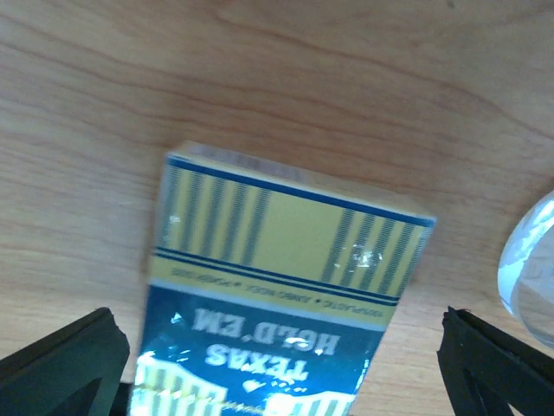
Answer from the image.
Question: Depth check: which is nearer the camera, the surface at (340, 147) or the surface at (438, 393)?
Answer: the surface at (340, 147)

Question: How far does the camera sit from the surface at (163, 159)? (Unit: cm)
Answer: about 9.4cm

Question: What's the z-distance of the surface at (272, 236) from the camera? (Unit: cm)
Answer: about 8.1cm

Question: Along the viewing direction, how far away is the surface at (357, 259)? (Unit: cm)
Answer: about 8.5cm

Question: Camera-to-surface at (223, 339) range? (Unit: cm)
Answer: about 9.1cm

